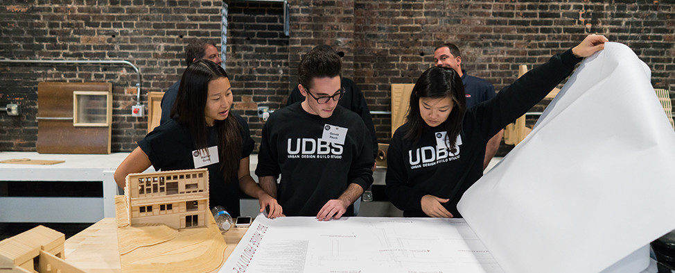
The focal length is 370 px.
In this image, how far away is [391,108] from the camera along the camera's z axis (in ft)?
12.1

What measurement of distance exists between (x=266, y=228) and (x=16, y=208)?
9.99 ft

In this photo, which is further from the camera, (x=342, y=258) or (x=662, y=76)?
(x=662, y=76)

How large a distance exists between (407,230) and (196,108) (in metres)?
0.92

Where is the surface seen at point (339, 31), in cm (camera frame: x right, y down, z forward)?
(2, -96, 343)

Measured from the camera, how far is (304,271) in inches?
39.2

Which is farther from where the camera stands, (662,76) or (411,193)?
(662,76)

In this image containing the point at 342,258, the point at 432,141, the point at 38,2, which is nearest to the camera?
the point at 342,258

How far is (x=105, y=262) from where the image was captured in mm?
1088

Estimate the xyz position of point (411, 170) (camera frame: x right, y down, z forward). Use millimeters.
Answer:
(314, 145, 1590)

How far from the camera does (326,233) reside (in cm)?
127

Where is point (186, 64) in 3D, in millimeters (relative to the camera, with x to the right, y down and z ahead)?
(-1415, -670, 3506)

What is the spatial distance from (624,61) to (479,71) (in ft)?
9.37

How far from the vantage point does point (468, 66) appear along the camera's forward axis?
12.3 feet

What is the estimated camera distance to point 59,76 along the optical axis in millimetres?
3680

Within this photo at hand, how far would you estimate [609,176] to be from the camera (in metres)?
0.83

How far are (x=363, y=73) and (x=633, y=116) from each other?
297cm

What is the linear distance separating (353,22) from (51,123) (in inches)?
120

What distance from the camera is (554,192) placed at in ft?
3.14

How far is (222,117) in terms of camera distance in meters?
1.50

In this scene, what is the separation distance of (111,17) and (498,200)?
12.7 feet

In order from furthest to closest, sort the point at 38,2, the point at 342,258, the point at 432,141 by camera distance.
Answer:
1. the point at 38,2
2. the point at 432,141
3. the point at 342,258

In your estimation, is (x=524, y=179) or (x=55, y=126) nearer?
(x=524, y=179)
